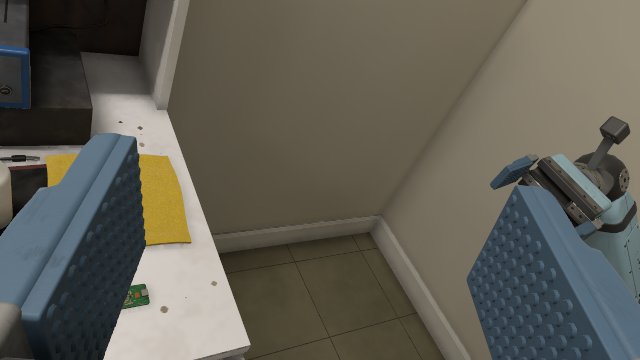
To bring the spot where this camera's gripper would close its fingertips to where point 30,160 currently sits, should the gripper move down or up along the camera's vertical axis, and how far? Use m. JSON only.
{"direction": "up", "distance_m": 0.038}

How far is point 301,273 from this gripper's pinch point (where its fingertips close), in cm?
161.5

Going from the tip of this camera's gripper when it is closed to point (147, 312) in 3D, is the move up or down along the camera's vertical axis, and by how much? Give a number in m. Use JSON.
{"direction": "down", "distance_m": 0.155}

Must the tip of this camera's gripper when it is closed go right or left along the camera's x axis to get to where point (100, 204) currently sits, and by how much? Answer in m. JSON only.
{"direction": "left", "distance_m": 0.044}

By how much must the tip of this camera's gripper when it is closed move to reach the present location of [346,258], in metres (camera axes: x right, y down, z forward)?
(0.101, 0.291, 1.713)

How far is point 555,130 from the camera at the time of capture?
1.315m

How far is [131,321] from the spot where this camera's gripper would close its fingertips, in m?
0.532

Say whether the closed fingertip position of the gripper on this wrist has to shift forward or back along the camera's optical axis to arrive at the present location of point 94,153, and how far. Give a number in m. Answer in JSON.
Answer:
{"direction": "back", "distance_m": 0.026}

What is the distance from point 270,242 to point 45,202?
1.656m

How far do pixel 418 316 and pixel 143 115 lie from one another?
4.263ft

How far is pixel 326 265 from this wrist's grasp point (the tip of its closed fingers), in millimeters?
1679

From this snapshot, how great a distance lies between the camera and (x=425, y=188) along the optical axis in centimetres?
173.6

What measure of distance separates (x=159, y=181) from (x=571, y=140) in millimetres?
1066

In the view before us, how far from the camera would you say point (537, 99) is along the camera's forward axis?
135.5 cm

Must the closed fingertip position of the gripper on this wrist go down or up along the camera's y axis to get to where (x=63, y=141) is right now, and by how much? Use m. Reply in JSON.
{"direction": "up", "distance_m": 0.068}

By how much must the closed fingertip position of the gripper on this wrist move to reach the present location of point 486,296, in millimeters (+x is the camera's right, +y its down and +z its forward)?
(45, 22, 2)

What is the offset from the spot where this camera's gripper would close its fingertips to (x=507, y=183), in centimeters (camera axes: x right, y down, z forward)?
(24.6, -0.5, 50.3)

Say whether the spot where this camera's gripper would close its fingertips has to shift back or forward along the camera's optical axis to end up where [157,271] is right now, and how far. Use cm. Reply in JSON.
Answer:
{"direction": "forward", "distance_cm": 51.3}

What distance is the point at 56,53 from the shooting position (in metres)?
0.761

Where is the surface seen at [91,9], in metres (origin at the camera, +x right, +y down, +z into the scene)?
(-0.408, -0.304, 0.860)
